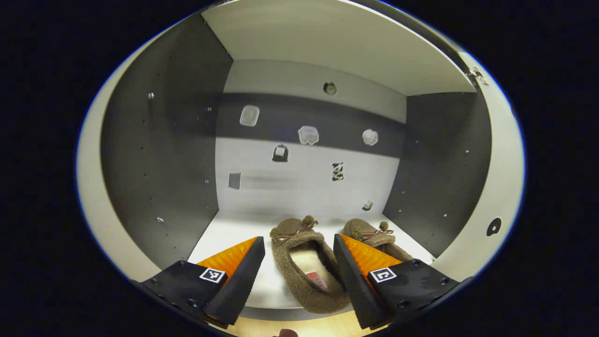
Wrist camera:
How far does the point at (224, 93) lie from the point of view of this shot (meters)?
0.268
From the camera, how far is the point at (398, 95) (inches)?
12.6
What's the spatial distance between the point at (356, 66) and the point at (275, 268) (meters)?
0.507
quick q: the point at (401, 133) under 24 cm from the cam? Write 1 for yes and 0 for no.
0
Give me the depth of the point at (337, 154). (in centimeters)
35.7
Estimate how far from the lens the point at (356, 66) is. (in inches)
10.1
